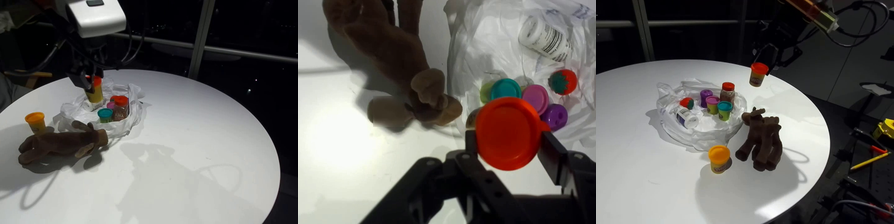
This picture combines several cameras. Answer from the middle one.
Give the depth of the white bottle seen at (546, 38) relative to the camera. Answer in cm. Looks like 35.2 cm.
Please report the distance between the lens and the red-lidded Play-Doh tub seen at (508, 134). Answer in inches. It's about 6.3 in away.
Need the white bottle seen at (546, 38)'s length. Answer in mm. Estimated 87 mm.
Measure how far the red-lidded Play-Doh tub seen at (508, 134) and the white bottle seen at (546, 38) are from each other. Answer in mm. I'd say 250 mm.
